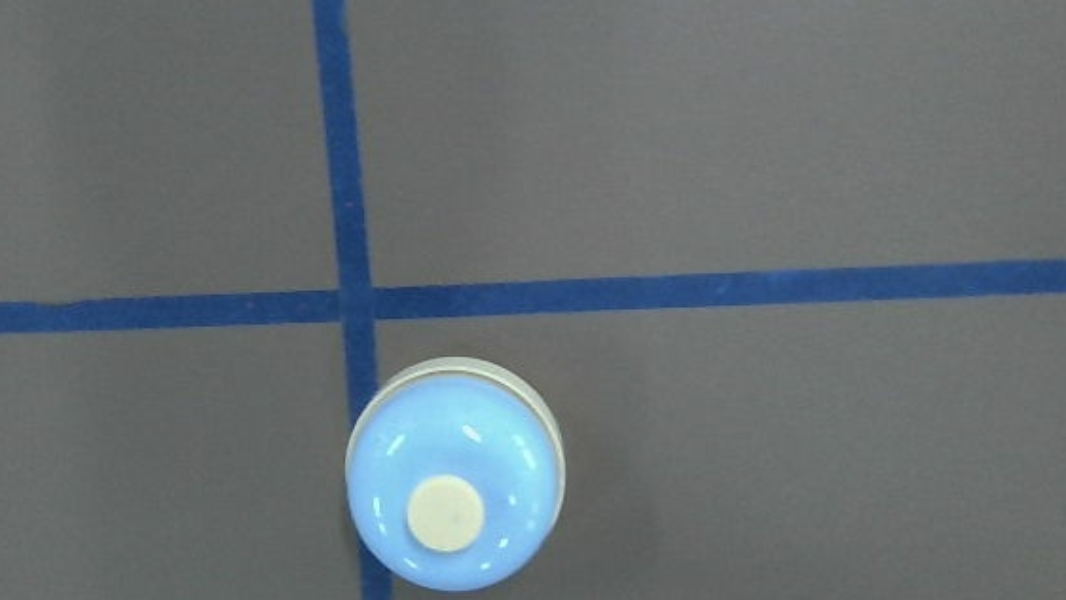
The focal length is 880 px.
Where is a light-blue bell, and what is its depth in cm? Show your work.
Pixel: (454, 449)
Opposite edges: (455, 357), (455, 589)
Size in the image = 589 - 357 = 232 px
True size ~ 6.5 cm
Distance from the camera = focal length * true size / size in the image = 880 * 6.5 / 232 = 24.7 cm
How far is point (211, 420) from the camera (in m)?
0.28
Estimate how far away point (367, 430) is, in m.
0.25
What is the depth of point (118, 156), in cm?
27.0
